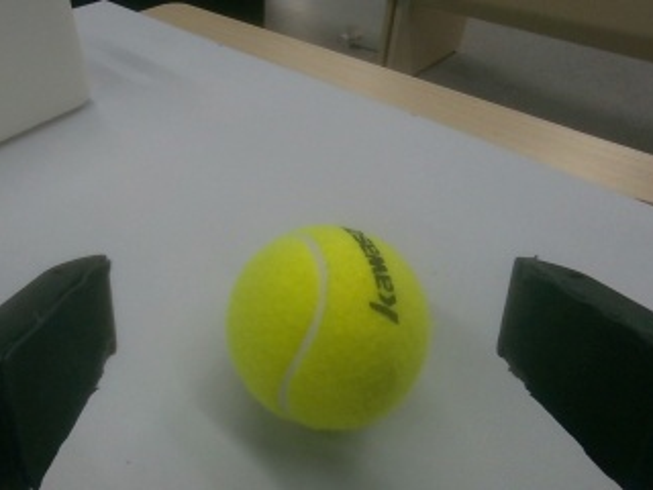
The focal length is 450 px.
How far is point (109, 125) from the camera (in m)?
0.312
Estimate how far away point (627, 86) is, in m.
1.792
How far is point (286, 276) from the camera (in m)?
0.130
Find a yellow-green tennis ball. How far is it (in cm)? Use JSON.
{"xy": [327, 319], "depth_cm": 12.3}
